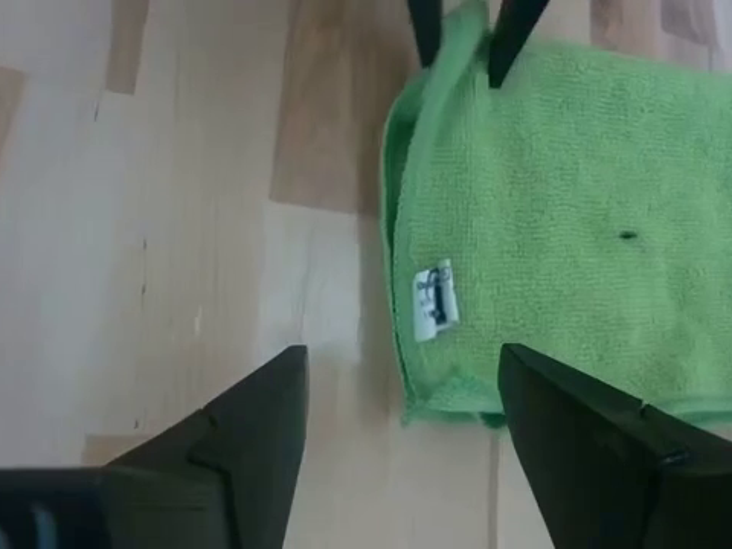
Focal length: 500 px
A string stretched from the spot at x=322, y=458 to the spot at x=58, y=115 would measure 0.126 metres.
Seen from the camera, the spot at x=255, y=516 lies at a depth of 0.068 metres.
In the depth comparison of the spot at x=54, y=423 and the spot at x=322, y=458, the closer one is the spot at x=54, y=423.
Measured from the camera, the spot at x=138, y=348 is 0.137 metres away.
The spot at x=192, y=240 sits 0.147 metres from the camera.
